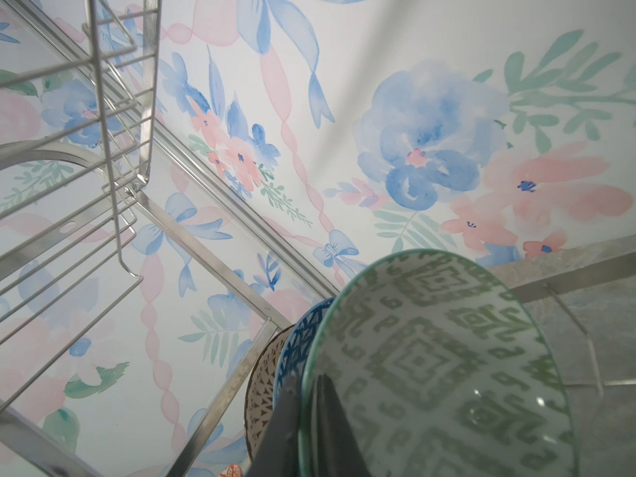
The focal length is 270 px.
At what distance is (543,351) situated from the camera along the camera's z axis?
126 millimetres

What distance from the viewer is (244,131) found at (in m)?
0.436

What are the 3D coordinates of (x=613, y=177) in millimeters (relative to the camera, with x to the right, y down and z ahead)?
(219, -43, 209)

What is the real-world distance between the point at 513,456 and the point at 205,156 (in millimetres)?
608

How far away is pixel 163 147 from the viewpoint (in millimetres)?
572

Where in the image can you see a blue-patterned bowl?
(297, 343)

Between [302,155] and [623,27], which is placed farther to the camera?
[302,155]

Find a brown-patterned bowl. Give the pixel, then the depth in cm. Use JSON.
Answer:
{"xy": [258, 392], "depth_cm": 16.6}

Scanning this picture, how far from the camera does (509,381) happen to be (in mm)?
129

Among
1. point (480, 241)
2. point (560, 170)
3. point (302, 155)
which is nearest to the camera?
point (560, 170)

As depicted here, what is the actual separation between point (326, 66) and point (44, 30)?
66.4 cm

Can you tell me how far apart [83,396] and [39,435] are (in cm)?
35.3

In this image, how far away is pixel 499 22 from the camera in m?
0.189

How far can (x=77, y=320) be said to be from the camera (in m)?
0.442

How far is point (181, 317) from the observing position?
1.687 ft

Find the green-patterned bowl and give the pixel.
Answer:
(441, 351)

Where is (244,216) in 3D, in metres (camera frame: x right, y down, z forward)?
(-0.169, -0.047, 0.599)

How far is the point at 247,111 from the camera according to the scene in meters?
0.399

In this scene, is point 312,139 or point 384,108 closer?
point 384,108

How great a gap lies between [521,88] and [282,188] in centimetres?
35.4
